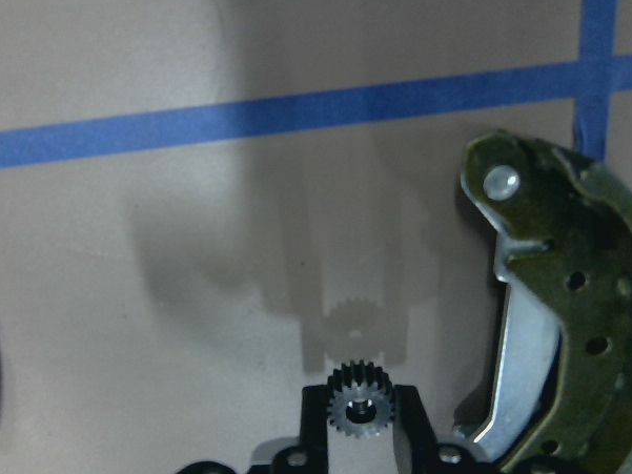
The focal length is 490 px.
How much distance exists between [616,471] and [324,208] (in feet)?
0.419

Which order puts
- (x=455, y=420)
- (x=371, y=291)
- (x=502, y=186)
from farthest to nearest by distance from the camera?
(x=455, y=420)
(x=371, y=291)
(x=502, y=186)

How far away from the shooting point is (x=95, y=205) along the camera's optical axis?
0.469 feet

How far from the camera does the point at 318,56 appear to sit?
131mm

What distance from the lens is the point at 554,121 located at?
14.2 cm

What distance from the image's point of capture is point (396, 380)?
17.3 centimetres

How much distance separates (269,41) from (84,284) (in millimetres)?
92

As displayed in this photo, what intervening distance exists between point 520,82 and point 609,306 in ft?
0.234

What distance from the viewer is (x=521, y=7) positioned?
0.425ft

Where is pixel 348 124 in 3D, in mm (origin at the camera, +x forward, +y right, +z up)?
(139, 9, 32)

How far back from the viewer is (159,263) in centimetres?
15.1

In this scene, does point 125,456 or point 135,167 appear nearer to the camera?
point 135,167

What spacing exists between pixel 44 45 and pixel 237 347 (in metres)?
0.104

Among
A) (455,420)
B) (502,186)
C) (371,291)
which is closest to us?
(502,186)

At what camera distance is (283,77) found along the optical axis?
13.3 centimetres

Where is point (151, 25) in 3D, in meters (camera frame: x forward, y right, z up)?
(0.126, -0.042, 0.054)

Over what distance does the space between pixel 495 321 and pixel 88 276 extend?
0.134 meters

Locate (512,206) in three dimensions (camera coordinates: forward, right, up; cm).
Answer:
(13.1, 5.3, 0.8)

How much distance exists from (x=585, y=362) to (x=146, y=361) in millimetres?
143

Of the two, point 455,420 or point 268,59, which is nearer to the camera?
point 268,59

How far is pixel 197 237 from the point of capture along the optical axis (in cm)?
14.9

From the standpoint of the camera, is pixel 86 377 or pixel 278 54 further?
pixel 86 377

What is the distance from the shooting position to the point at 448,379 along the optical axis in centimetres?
17.5
